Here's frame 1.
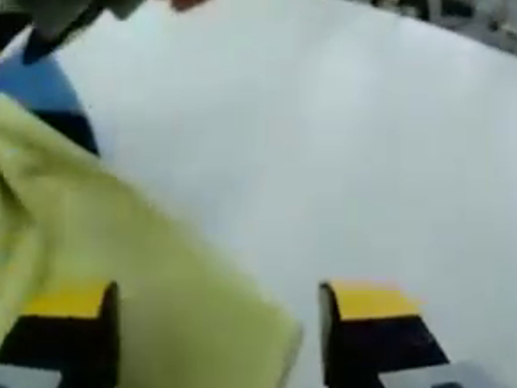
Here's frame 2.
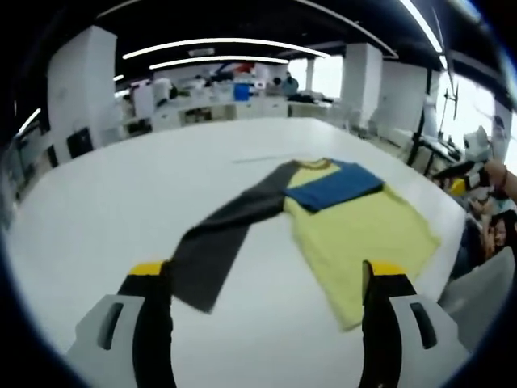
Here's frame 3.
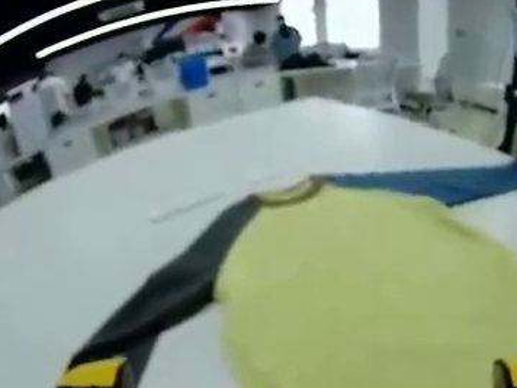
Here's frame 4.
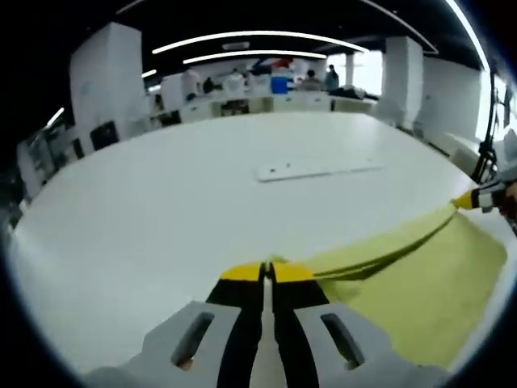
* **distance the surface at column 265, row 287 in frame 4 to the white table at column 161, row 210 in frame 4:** 19.3 cm
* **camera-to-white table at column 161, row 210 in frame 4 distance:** 23.0 cm
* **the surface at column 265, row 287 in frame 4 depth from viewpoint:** 13.5 cm
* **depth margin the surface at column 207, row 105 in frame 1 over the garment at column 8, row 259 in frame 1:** 11.1 cm
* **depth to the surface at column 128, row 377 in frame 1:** 11.5 cm
